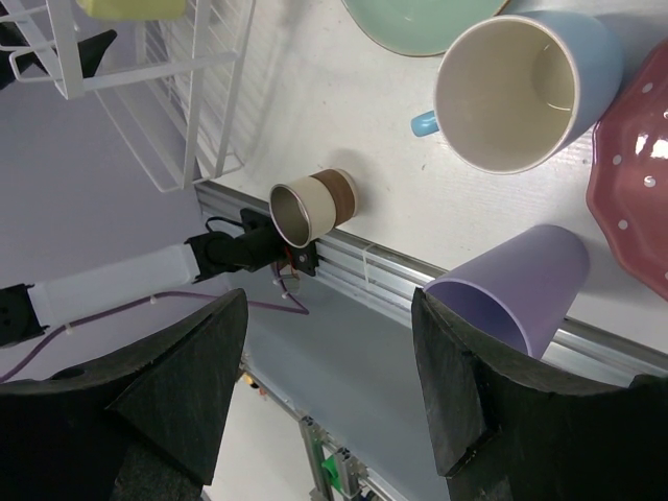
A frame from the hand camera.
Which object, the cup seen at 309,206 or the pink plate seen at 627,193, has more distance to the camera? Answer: The more distant is the cup.
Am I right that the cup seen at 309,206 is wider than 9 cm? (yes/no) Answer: no
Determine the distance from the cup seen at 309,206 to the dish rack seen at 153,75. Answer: Somewhere around 19.9 cm.
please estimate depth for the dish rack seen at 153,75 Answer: Close to 39.8 cm.
